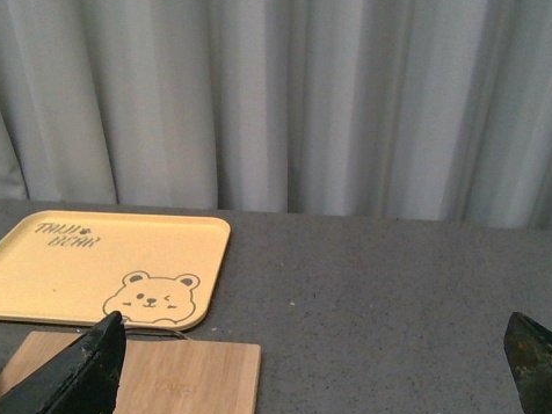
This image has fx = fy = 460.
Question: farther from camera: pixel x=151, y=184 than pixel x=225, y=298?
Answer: yep

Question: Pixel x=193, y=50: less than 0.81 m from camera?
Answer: yep

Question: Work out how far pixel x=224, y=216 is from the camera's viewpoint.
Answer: about 0.71 m

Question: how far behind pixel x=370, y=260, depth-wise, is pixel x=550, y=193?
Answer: about 0.10 m

